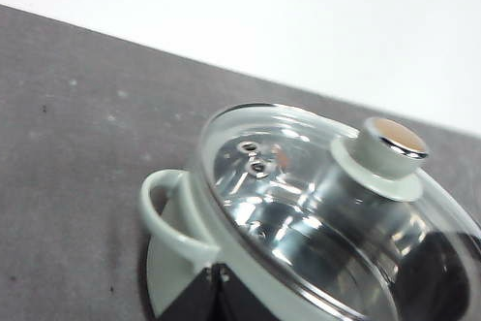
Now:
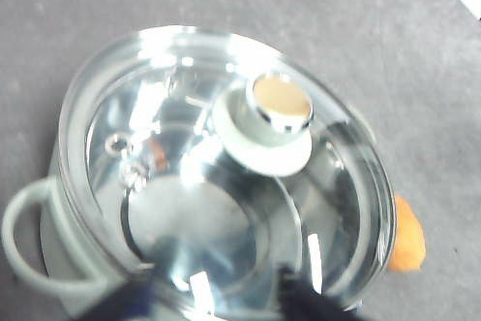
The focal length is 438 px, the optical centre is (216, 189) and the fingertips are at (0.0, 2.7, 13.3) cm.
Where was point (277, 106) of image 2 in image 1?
[396, 137]
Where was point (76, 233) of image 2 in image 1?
[200, 204]
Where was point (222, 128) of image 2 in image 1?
[340, 157]
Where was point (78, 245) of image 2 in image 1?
[198, 217]
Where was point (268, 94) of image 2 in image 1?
[388, 128]
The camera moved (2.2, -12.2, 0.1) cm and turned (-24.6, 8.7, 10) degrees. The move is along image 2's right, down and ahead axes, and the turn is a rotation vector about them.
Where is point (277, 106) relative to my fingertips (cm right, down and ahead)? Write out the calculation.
Same point in image 1: (396, 137)
Lens distortion: small
Without the rotation = (396, 137) rotated by (24.6, -8.7, -10) degrees = (315, -99)
Disparity in y = -99 - 106 = -205 px
Pixels from centre = -99 - 189 = -288 px
Depth = (focal length * move down - pixels from centre * move ahead) / disparity = (438 * (-12.2) - (-288) * 0.1) / (-205) = (-5343.6 - (-28.8)) / (-205) = -5314.8 / (-205) = 25.9 cm
Right of the camera = (x - centre x) * depth / focal length = (277 - 216) * 25.9 / 438 = 3.6 cm
Down from the camera = (y - centre y) * depth / focal length = (106 - 189) * 25.9 / 438 = -4.9 cm
From the fingertips = (right, down, depth) - fingertips = (3.6, -4.9, 25.9) - (0.0, 2.7, 13.3) = (3.6, -7.6, 12.6) cm
Between the fingers? no
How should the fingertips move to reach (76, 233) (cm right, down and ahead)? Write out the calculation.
Same point in image 1: (200, 204)
Lens distortion: small
Without the rotation = (200, 204) rotated by (24.6, -8.7, -10) degrees = (113, 15)
Disparity in y = 15 - 233 = -218 px
Pixels from centre = 15 - 189 = -174 px
Depth = (focal length * move down - pixels from centre * move ahead) / disparity = (438 * (-12.2) - (-174) * 0.1) / (-218) = (-5343.6 - (-17.4)) / (-218) = -5326.2 / (-218) = 24.4 cm
Right of the camera = (x - centre x) * depth / focal length = (76 - 216) * 24.4 / 438 = -7.8 cm
Down from the camera = (y - centre y) * depth / focal length = (233 - 189) * 24.4 / 438 = 2.5 cm
From the fingertips = (right, down, depth) - fingertips = (-7.8, 2.5, 24.4) - (0.0, 2.7, 13.3) = (-7.8, -0.2, 11.1) cm
Between the fingers? no
